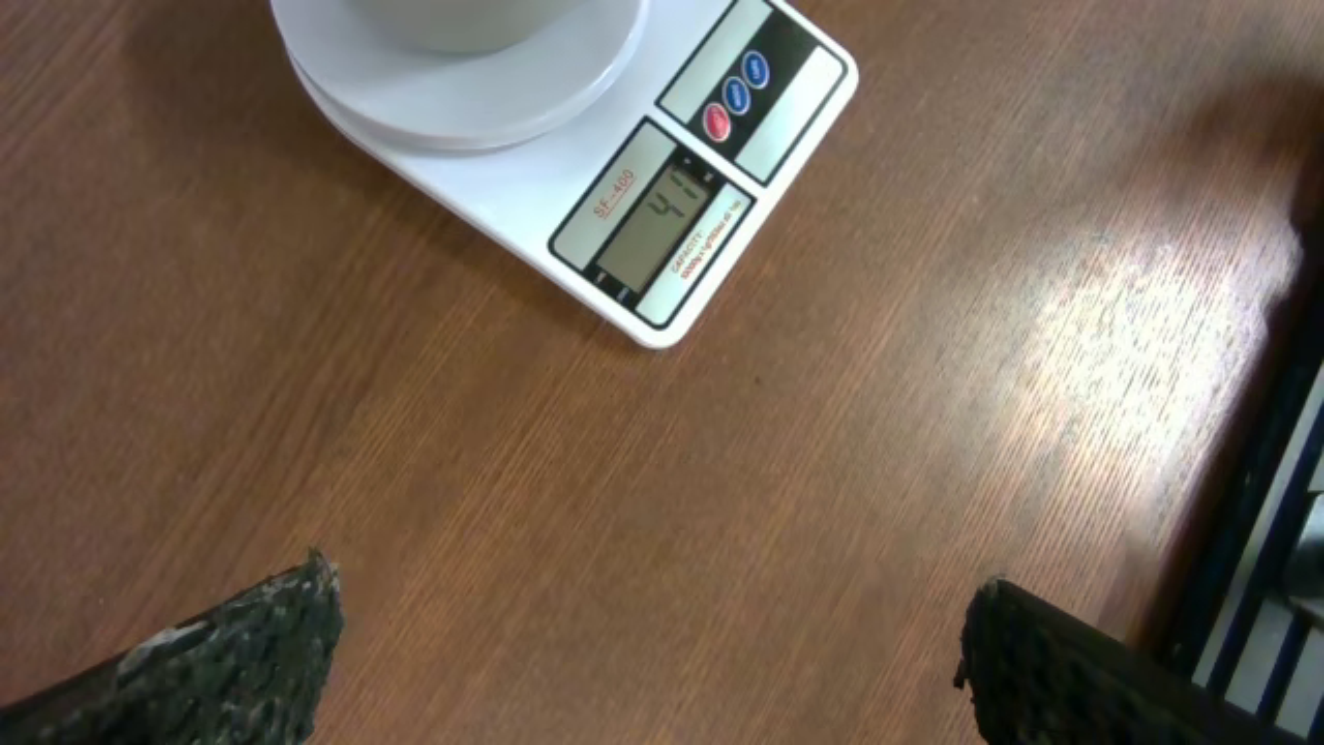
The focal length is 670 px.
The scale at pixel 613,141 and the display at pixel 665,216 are 36mm apart.
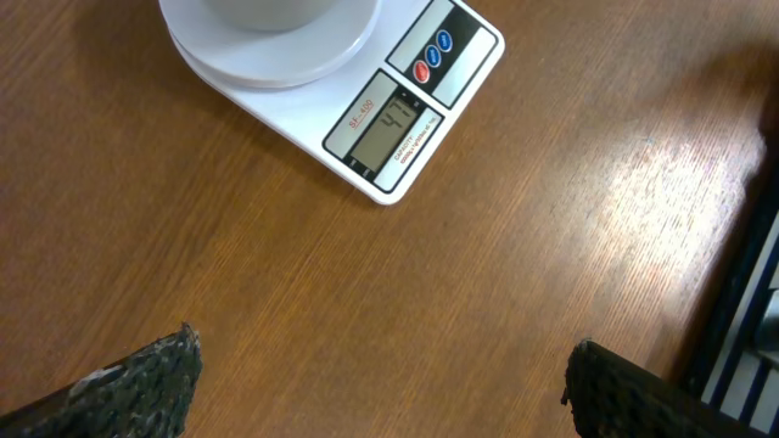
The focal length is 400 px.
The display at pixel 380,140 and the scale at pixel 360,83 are 41mm apart.
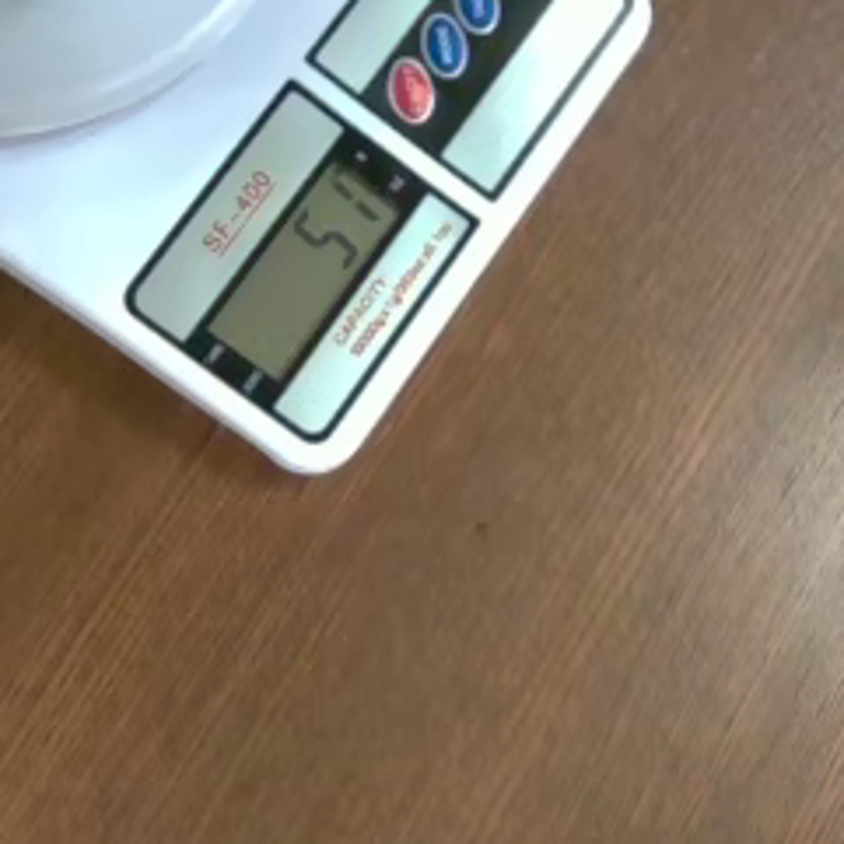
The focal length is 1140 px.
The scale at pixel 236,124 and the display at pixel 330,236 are 34mm apart.
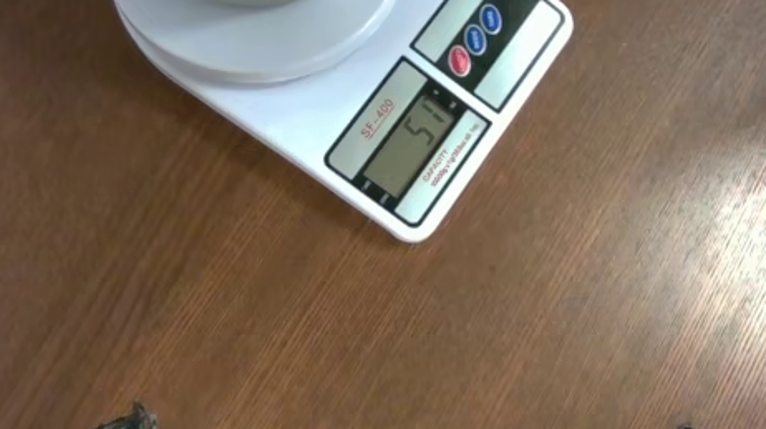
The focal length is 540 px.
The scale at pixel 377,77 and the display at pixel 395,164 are 45mm apart.
